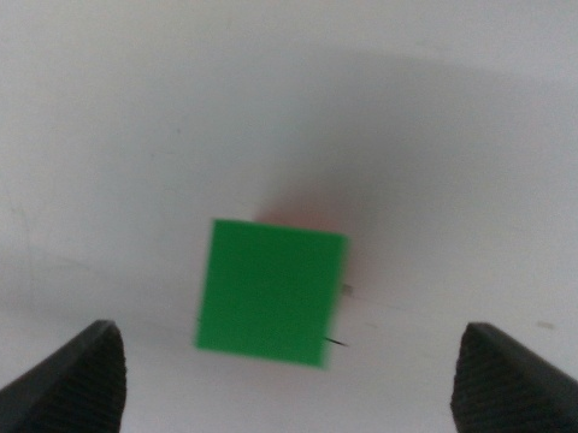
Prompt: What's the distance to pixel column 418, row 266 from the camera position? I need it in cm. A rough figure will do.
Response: 30

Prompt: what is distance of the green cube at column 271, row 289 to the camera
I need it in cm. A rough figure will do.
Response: 21

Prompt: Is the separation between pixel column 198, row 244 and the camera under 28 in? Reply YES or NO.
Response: YES

